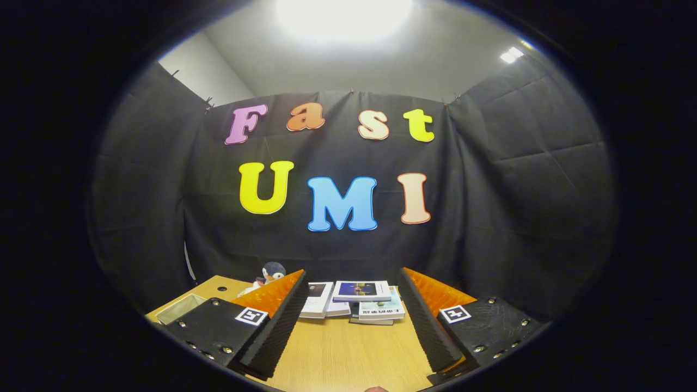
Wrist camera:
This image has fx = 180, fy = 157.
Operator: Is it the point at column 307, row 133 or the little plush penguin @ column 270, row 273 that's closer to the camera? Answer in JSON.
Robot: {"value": "little plush penguin @ column 270, row 273"}
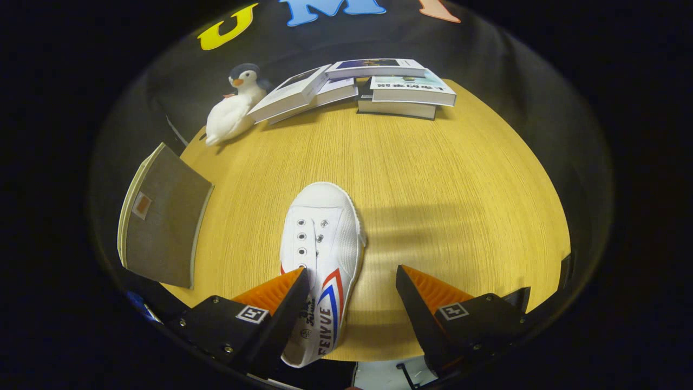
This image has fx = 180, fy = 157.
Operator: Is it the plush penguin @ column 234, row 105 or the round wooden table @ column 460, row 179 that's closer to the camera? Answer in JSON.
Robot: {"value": "round wooden table"}
